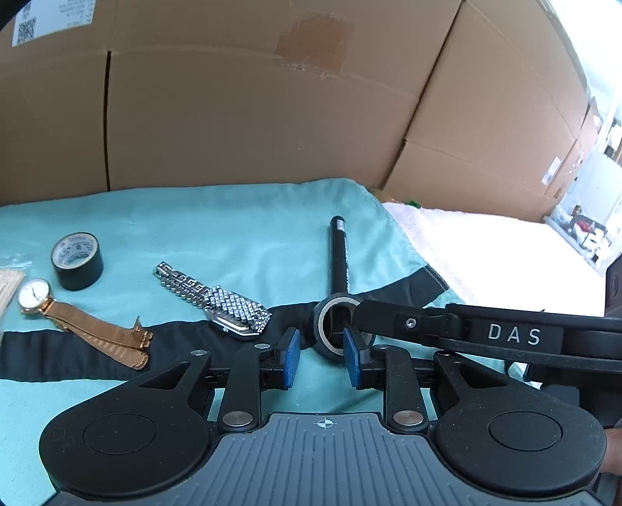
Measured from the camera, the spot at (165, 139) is 0.209 metres away.
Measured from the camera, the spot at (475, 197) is 0.504 metres away.
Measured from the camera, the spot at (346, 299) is 0.160 metres away.
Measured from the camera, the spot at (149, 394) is 0.063 metres away.
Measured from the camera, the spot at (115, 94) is 0.155 metres away.
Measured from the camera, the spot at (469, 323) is 0.102 metres away.
